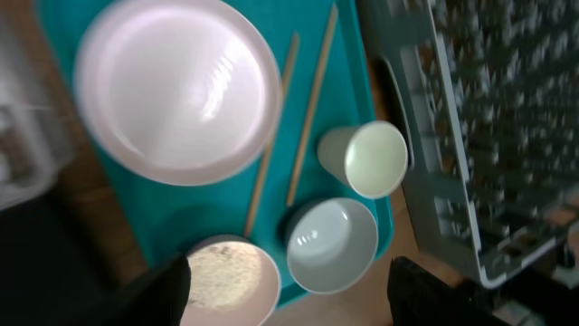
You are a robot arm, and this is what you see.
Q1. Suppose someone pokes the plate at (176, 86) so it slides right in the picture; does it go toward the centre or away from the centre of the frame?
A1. Toward the centre.

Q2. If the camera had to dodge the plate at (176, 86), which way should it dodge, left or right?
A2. Right.

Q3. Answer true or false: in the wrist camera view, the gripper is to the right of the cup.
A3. False.

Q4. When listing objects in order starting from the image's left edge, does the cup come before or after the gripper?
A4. After.

